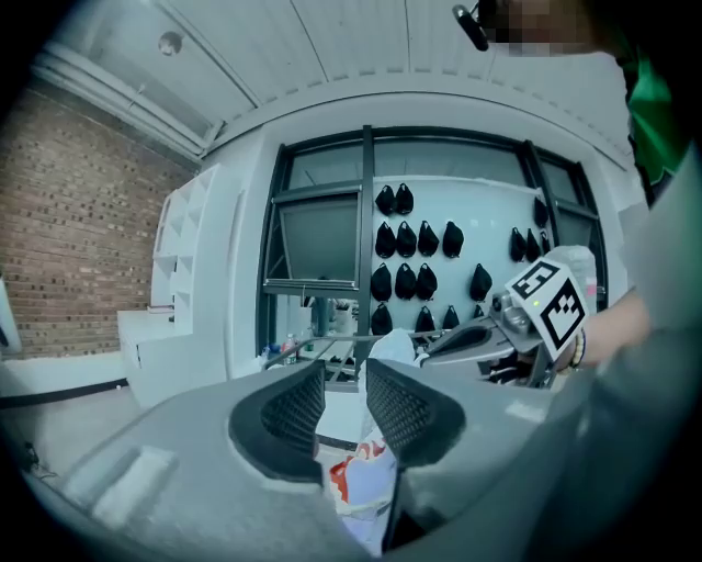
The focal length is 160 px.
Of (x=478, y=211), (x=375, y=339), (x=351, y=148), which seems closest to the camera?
(x=375, y=339)

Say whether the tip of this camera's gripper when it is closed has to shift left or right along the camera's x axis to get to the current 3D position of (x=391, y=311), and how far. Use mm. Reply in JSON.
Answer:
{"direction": "right", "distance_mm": 325}

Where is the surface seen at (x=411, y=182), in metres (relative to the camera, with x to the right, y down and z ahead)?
(0.549, -0.789, 1.229)

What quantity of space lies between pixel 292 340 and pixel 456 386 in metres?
1.32

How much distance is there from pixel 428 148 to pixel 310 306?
1.93 meters

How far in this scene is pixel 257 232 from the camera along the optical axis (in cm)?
133.8

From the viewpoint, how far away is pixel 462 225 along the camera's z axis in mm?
1106

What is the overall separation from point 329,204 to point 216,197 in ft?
2.98

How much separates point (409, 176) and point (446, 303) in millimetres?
1082

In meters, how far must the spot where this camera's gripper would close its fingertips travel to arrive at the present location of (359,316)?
1.05

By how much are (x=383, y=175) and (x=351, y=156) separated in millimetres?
403

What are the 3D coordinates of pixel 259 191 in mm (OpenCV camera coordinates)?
(-787, -771, 1302)

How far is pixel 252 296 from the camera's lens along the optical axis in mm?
1316

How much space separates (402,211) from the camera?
120.6 cm

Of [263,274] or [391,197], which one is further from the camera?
[263,274]

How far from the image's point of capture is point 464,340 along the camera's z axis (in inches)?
7.54

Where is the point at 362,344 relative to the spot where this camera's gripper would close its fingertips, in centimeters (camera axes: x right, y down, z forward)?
(10.9, 44.2, 104.7)

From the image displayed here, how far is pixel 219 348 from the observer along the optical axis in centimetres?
97.3

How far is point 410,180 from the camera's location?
4.040 feet

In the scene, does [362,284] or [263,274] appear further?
[263,274]

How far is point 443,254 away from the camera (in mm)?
1134

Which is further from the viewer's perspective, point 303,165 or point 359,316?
point 303,165

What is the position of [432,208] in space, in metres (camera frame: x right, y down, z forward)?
(0.685, -0.546, 1.174)

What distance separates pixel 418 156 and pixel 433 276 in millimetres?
1178

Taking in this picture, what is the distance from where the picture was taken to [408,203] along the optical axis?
117.8 centimetres

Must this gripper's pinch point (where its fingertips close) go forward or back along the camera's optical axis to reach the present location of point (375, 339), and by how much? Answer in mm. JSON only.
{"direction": "forward", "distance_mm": 664}

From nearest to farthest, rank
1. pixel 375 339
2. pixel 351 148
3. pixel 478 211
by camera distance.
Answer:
pixel 375 339 → pixel 478 211 → pixel 351 148
